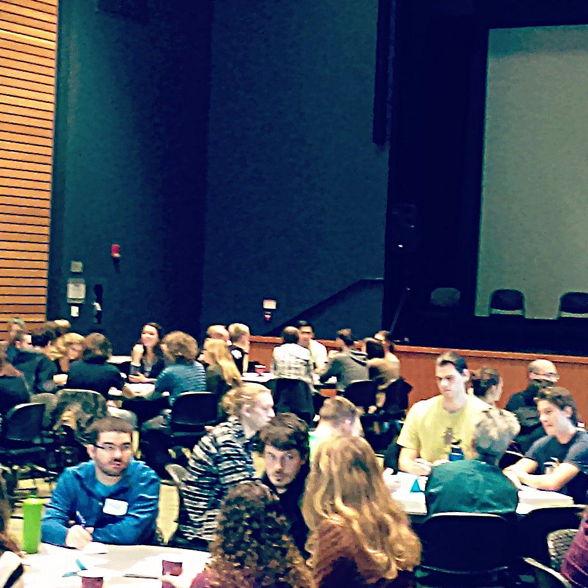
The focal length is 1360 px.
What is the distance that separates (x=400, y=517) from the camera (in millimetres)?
4416

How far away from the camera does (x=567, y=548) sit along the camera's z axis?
207 inches

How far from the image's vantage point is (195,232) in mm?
17473

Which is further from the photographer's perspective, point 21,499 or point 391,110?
point 391,110

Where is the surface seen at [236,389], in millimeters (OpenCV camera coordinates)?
(-261, 435, 6193)

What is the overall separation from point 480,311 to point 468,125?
233 centimetres

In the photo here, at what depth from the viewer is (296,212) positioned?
1700cm

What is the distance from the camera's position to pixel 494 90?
56.2 feet

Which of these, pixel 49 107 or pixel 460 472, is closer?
pixel 460 472

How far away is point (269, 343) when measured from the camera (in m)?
15.7

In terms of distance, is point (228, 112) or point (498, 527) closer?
point (498, 527)

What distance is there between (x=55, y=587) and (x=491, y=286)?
1318 cm

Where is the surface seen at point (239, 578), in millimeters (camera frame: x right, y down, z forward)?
(-144, 745, 3573)

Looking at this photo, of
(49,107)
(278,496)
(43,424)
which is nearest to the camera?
(278,496)

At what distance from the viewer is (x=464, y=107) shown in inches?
666

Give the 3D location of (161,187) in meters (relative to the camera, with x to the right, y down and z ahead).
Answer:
(-1.64, -1.32, 16.84)

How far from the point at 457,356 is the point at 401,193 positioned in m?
9.73

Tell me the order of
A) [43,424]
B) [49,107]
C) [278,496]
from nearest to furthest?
1. [278,496]
2. [43,424]
3. [49,107]

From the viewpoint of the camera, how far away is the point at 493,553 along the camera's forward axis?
5606 mm

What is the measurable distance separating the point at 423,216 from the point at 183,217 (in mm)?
3039

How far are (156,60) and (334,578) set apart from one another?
13.1m

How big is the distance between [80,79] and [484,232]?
17.8ft

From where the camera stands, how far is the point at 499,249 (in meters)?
17.1
